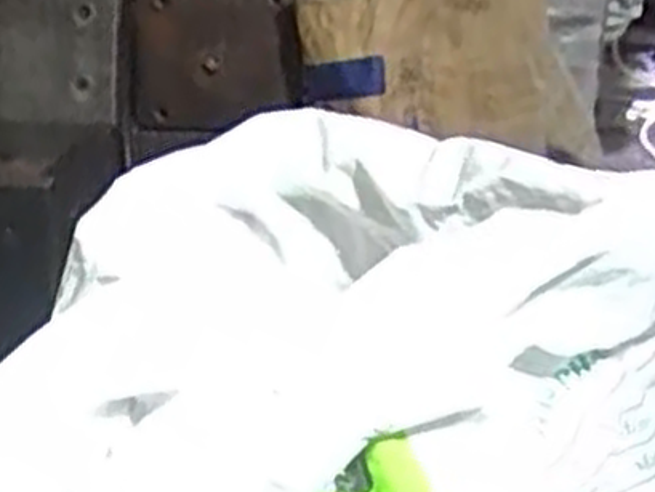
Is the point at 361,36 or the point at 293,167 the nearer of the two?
the point at 293,167

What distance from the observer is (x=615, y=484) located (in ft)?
1.897

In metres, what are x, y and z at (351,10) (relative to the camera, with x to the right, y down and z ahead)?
(0.027, -0.298, 1.541)

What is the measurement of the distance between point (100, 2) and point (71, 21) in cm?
5.2

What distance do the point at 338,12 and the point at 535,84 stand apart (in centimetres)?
26.9

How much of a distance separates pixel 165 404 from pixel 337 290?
12.8 centimetres

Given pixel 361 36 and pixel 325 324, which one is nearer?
pixel 325 324

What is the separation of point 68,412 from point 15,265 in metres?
0.708

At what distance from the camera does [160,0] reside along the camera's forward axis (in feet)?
5.785

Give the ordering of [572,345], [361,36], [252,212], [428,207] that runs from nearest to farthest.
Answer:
[572,345] < [428,207] < [252,212] < [361,36]

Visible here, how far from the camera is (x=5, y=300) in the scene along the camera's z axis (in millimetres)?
1384

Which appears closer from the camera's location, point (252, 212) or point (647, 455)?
point (647, 455)

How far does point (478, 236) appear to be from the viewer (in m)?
0.670

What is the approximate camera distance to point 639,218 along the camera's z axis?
597 mm

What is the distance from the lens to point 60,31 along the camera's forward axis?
1.541 meters

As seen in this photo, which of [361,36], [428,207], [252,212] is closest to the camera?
[428,207]

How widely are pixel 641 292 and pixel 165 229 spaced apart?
0.319m

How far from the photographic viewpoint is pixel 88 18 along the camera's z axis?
5.066ft

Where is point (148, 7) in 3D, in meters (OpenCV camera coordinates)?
(-0.269, -0.359, 1.779)

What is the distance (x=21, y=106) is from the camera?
60.63 inches

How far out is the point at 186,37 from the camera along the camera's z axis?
1709 millimetres

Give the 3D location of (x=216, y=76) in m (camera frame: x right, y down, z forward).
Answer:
(-0.156, -0.238, 1.673)

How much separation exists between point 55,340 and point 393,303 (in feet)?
0.655
